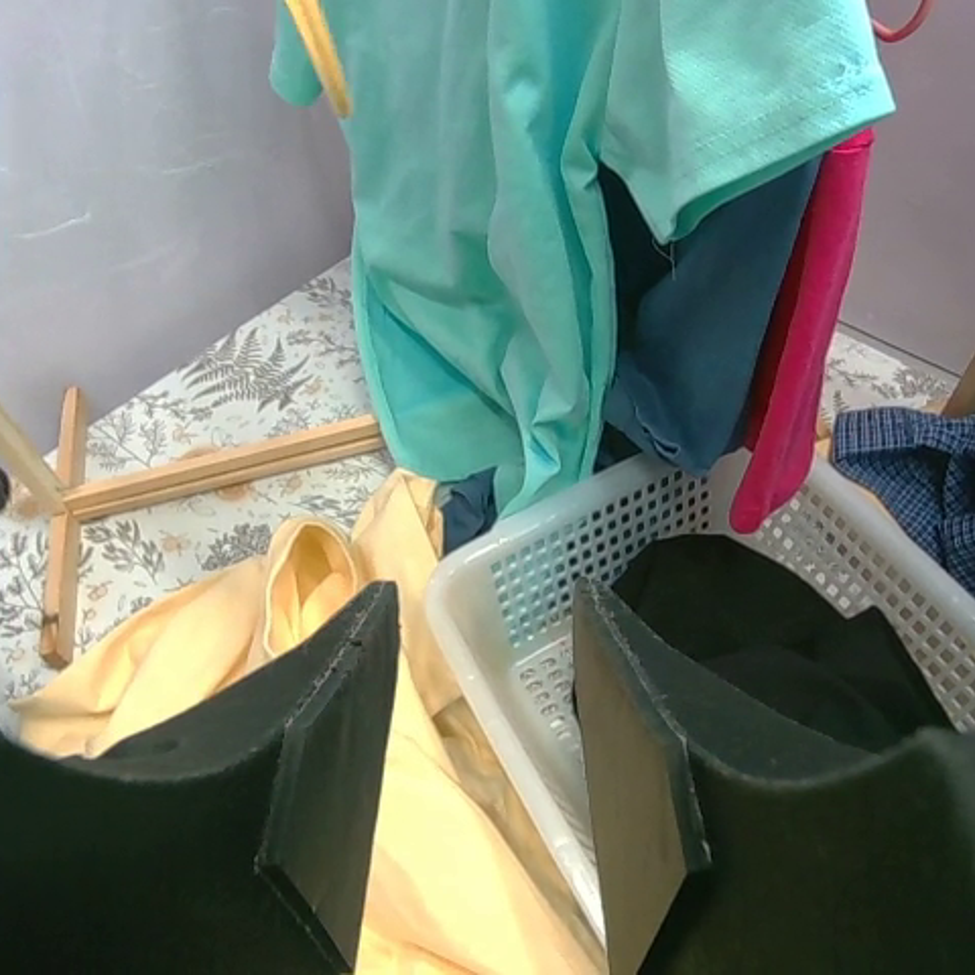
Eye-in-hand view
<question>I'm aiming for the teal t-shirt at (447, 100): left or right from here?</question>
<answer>Left</answer>
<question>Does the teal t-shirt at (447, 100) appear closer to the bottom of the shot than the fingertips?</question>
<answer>No</answer>
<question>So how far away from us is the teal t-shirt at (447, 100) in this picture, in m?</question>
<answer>0.444m</answer>
